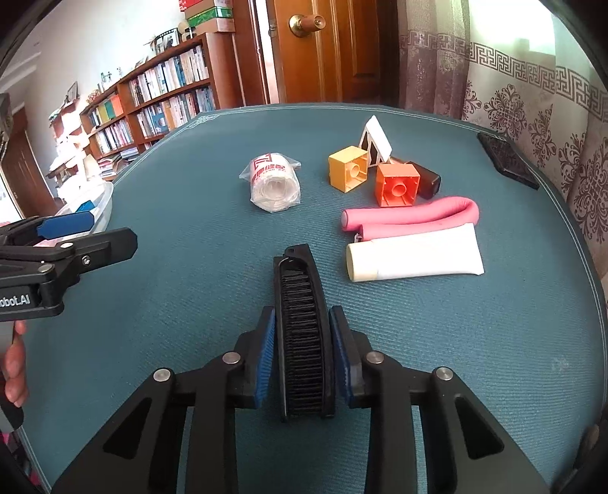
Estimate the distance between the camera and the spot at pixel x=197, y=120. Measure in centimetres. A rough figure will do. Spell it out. forty-four centimetres
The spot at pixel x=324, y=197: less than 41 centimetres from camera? yes
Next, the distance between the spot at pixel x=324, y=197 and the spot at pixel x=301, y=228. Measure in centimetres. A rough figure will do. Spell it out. four centimetres
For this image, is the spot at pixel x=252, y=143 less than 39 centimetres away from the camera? yes
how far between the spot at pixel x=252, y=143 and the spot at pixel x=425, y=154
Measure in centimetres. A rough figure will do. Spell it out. twenty-three centimetres
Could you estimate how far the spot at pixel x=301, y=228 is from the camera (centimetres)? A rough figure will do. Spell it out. seventeen centimetres
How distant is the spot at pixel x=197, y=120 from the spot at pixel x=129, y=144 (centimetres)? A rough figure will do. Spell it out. one hundred thirty centimetres
